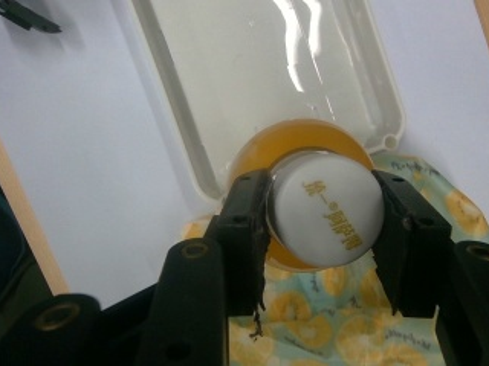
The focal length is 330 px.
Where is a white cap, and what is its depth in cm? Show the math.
Position in the image: (324, 202)
Endpoints: (268, 209), (382, 209)
Span in the image = 382 − 268 = 114 px
Actual span ≈ 3.2 cm
Depth = focal length × actual span / span in the image = 330 × 3.2 / 114 = 9.3 cm
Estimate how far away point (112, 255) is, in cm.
31.1
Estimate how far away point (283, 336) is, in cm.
28.4
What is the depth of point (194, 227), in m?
0.312
